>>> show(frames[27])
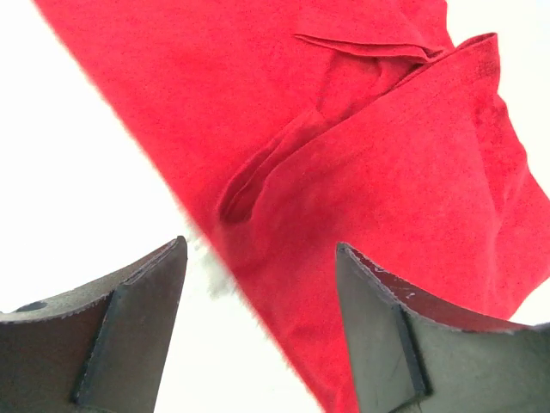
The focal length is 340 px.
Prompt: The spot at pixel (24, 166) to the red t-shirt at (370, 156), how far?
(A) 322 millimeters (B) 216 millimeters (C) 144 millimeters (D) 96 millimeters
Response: B

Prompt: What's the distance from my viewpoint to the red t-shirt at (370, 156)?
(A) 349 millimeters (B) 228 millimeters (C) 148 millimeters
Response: B

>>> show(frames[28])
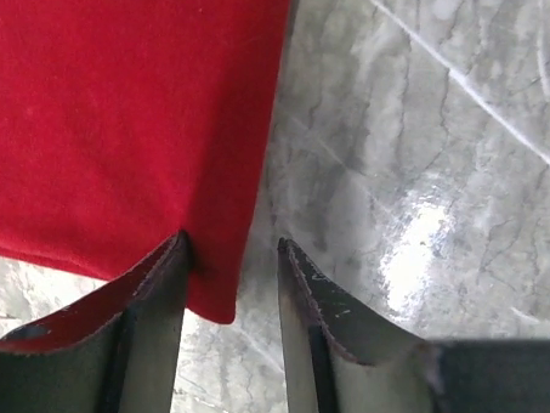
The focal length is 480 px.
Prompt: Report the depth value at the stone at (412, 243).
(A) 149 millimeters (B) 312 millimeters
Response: A

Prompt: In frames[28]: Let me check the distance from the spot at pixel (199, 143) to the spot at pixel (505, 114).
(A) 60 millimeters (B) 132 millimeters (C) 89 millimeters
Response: C

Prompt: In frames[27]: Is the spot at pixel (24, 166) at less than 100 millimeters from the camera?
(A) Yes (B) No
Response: B

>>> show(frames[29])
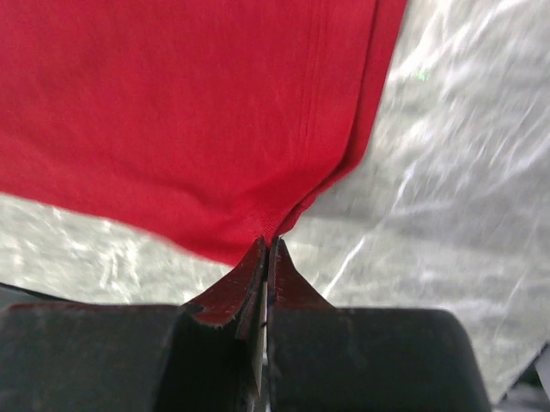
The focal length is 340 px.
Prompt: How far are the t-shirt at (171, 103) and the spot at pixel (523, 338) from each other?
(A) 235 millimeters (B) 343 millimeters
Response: A

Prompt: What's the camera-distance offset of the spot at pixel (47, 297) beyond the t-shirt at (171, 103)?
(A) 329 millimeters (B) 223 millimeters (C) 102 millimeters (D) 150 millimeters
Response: C

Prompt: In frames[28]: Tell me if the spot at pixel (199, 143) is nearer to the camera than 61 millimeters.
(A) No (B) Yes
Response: A

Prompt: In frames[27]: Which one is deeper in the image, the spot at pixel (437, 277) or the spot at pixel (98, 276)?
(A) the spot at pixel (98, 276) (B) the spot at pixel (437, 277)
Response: B

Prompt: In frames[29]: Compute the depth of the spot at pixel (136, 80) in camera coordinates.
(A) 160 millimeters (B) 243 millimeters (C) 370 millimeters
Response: A

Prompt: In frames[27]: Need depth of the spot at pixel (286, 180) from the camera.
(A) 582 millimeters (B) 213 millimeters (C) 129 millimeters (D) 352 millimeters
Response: B

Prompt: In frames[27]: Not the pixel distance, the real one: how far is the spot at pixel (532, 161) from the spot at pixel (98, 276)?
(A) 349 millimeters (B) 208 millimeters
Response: A

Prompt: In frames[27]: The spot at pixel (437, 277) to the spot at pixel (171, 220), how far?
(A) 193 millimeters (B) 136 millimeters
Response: A

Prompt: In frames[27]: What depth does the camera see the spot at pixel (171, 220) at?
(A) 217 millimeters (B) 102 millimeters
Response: A

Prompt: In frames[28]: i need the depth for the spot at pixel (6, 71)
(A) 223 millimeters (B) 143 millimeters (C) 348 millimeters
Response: B

